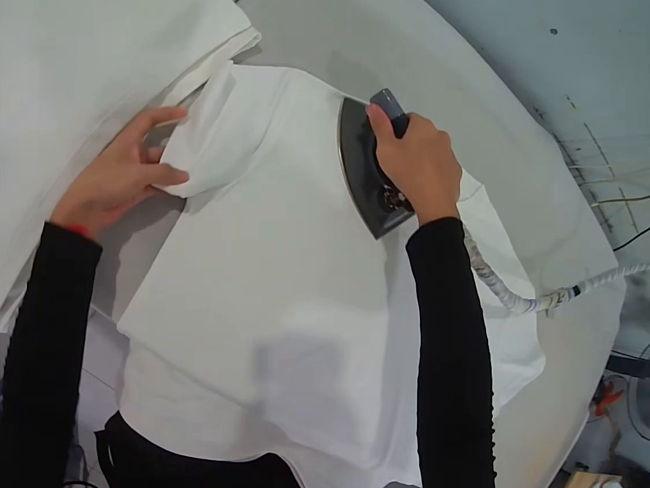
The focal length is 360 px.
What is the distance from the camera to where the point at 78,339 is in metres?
0.29

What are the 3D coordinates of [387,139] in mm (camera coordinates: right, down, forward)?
(76, -121, 400)

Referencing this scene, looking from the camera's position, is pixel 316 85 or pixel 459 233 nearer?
pixel 459 233

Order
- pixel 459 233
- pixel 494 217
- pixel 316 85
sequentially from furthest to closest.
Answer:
pixel 494 217 → pixel 316 85 → pixel 459 233

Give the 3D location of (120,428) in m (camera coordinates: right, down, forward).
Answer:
(-0.306, 0.295, 0.433)

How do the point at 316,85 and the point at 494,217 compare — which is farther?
the point at 494,217

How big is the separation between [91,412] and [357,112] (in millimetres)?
1415

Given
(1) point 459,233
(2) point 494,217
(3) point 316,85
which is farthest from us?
(2) point 494,217

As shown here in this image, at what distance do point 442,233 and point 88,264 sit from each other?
377 mm

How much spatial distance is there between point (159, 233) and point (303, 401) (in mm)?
304

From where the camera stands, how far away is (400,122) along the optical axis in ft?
1.33

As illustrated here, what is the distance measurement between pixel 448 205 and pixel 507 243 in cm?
31.5

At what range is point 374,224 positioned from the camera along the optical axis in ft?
1.63

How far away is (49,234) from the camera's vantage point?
27.3 cm

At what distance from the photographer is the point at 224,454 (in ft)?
1.47

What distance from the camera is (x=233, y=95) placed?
426 millimetres

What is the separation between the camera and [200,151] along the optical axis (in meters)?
0.39

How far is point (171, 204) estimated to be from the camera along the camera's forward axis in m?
0.40

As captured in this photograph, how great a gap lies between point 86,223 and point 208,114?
0.20 m

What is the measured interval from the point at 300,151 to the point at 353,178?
84 mm

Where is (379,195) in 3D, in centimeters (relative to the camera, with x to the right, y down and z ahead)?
(7.5, -6.4, 47.4)

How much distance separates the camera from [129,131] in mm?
331

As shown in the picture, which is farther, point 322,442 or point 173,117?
point 322,442
